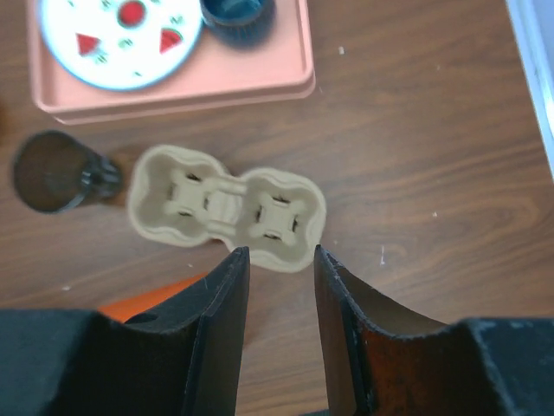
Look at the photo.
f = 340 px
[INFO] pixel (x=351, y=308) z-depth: 8.2 cm
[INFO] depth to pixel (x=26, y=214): 45.5 cm
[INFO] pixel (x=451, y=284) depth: 42.5 cm
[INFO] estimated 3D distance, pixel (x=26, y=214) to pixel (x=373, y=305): 52.4 cm
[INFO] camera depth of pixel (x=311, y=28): 43.8 cm
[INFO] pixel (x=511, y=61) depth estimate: 42.4 cm
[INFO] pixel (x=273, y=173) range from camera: 36.3 cm
